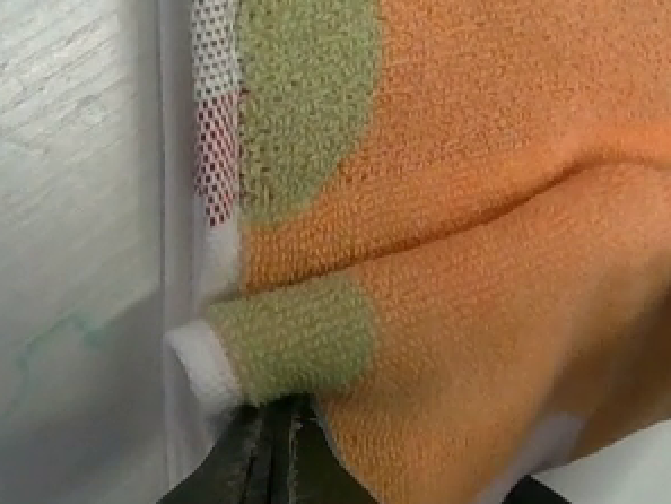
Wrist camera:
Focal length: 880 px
What's the camera depth reading for the surface at (568, 188)? Answer in centimetres. -> The depth is 16 cm.
depth from camera for the surface at (396, 193)
Answer in centimetres. -> Estimated at 14 cm.
Checking: how far is the surface at (184, 236) from my camera right now? Answer in centimetres. -> I'd estimate 14 cm.
closer one? the surface at (177, 28) / the surface at (486, 107) -> The surface at (177, 28) is nearer the lens.
Could you estimate how far the surface at (604, 496) is from the camera? Answer in centimetres. -> It's roughly 26 cm from the lens.
